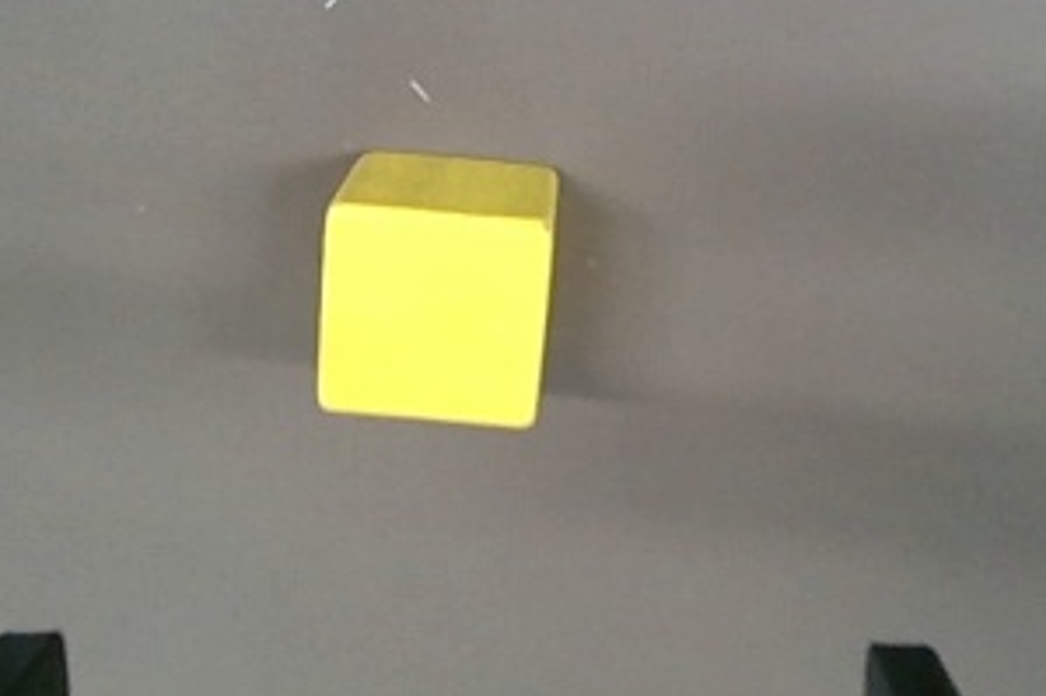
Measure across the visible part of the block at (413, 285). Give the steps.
True span ≈ 5.0 cm
Opposite edges: (322, 278), (552, 298)
Apparent span = √((552 − 322)² + (298 − 278)²) = 231 px
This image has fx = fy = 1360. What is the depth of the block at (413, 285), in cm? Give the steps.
Depth = focal length × true span / apparent span = 1360 × 5.0 / 231 = 29.4 cm
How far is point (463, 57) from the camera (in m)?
0.33
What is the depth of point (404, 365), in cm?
30.1
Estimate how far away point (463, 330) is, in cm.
29.9
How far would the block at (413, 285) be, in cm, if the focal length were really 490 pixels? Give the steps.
Depth = focal length × true span / apparent span = 490 × 5.0 / 231 = 10.6 cm
